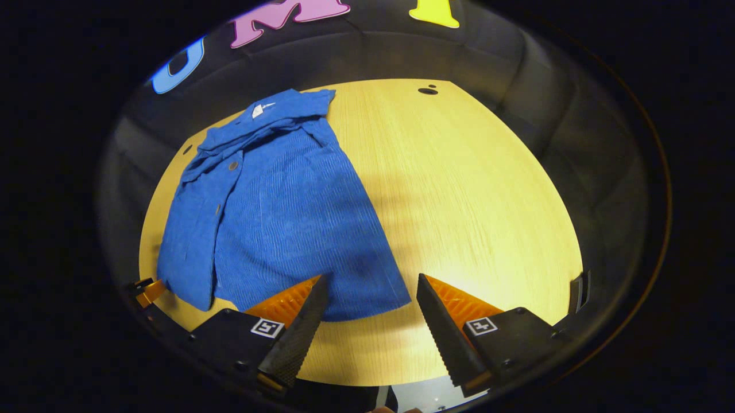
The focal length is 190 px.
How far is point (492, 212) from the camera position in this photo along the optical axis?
0.196 m

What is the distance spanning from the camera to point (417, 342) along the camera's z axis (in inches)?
5.24

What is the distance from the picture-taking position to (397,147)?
26.4cm

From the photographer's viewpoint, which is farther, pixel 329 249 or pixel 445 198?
pixel 445 198

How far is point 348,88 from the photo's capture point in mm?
428

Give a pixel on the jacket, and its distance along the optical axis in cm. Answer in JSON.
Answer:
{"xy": [287, 218], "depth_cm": 20.0}

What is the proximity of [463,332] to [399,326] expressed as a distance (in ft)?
0.330

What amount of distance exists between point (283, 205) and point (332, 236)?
0.267ft

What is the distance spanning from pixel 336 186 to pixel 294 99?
0.414m

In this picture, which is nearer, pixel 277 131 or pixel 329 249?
pixel 329 249

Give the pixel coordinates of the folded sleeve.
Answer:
[192, 241]

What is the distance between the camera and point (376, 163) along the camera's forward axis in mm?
250

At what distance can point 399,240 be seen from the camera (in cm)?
19.1

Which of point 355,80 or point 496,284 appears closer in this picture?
point 496,284

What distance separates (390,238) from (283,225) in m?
0.122

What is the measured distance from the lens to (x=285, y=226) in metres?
0.195

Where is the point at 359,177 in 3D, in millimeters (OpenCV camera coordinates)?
(-11, -50, 238)

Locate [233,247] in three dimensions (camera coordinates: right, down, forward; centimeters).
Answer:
(-16.9, 5.2, 18.3)

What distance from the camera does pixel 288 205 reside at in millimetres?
210
